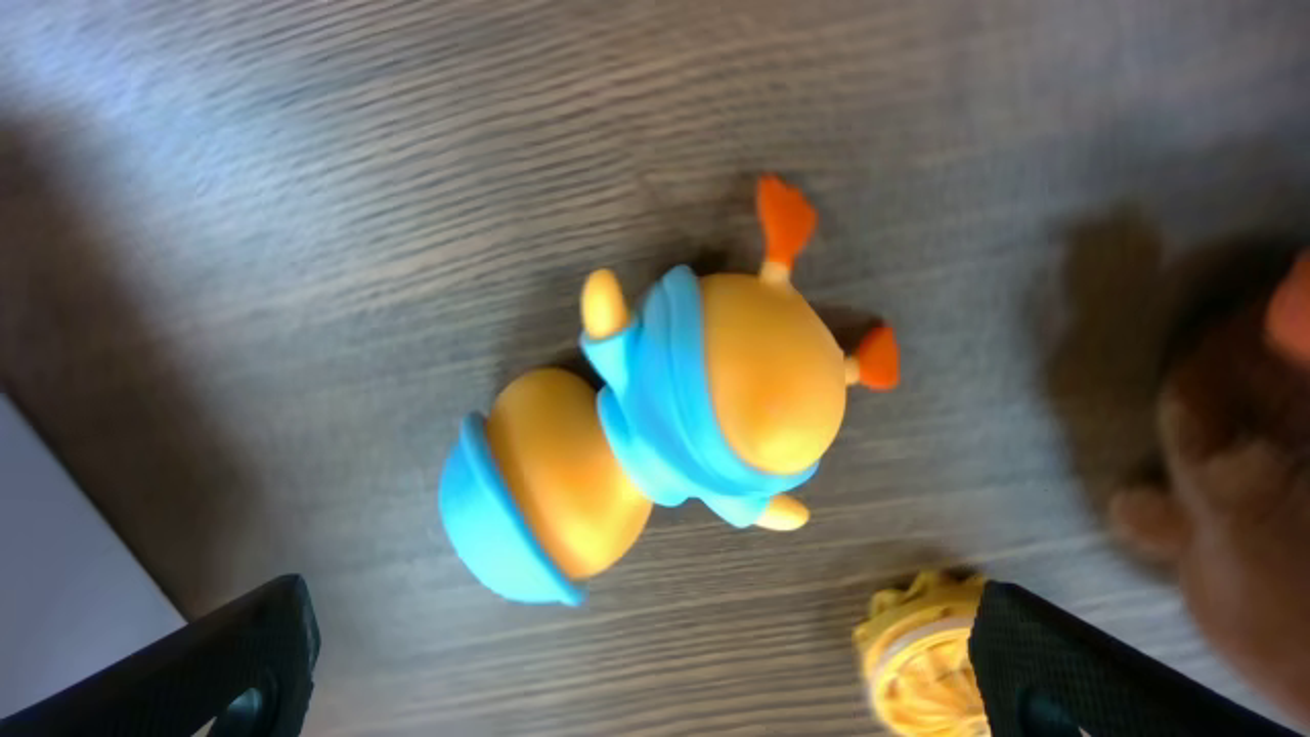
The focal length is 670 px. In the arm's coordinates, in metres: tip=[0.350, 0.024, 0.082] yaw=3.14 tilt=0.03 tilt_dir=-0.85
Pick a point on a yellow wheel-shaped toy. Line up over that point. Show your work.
Yellow wheel-shaped toy: at (911, 637)
Where the gripper would land: (654, 437)
Gap right in the picture ≈ 0.073 m
Gap up in the picture ≈ -0.075 m
Picture right, in the arm's axes = (cos(yaw), sin(yaw)) = (cos(3.14), sin(3.14)) = (-1.000, 0.002)
Picture up, in the arm's axes = (-sin(yaw), cos(yaw)) = (-0.002, -1.000)
Move = gap right · picture right + gap up · picture up = 0.073 · (-1.000, 0.002) + (-0.075) · (-0.002, -1.000) = (-0.073, 0.075) m
Target = tip + move = (0.350, 0.024) + (-0.073, 0.075) = (0.277, 0.099) m
Distance to move = √((-0.073)² + 0.075²) = 0.105 m
Lined up to begin with (within 0.02 m)? 0.105 ≥ 0.02, so no
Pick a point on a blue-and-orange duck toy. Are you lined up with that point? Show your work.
Blue-and-orange duck toy: at (707, 426)
Where the gripper would land: (654, 437)
Gap right in the picture ≈ 0.011 m
Gap up in the picture ≈ 0.006 m
Picture right, in the arm's axes = (cos(yaw), sin(yaw)) = (cos(3.14), sin(3.14)) = (-1.000, 0.002)
Picture up, in the arm's axes = (-sin(yaw), cos(yaw)) = (-0.002, -1.000)
Move = gap right · picture right + gap up · picture up = 0.011 · (-1.000, 0.002) + 0.006 · (-0.002, -1.000) = (-0.011, -0.006) m
Target = tip + move = (0.350, 0.024) + (-0.011, -0.006) = (0.339, 0.018) m
Distance to move = √((-0.011)² + (-0.006)²) = 0.013 m
Lined up (within 0.02 m)? 0.013 < 0.02, so yes
